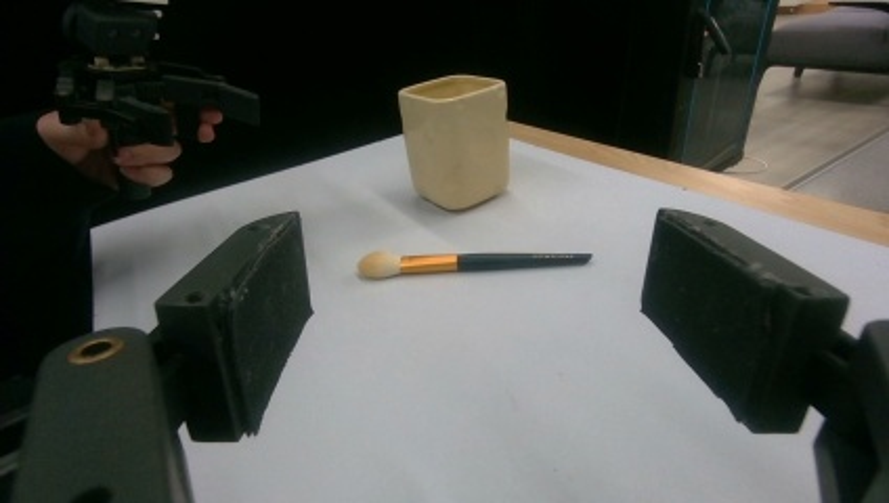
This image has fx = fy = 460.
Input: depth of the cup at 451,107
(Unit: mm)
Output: approximately 390 millimetres
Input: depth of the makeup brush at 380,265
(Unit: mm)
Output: approximately 360 millimetres
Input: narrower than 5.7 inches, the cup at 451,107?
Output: yep
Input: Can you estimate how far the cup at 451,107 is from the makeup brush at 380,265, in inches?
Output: approximately 5.8 inches
